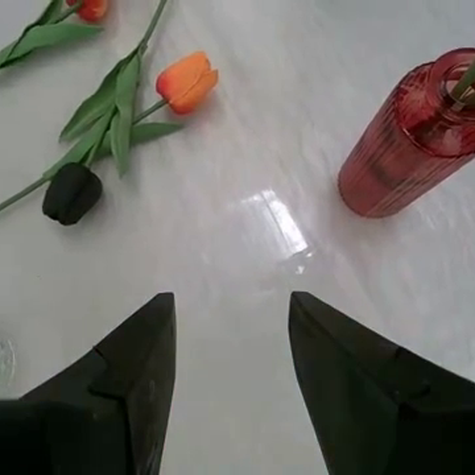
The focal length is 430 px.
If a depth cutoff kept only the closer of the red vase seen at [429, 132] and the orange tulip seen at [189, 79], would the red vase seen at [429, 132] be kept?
yes

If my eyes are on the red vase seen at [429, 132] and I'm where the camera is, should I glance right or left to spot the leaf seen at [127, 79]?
left

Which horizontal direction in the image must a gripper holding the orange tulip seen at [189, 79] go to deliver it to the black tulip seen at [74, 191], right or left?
left

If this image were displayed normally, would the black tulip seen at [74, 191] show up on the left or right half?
left

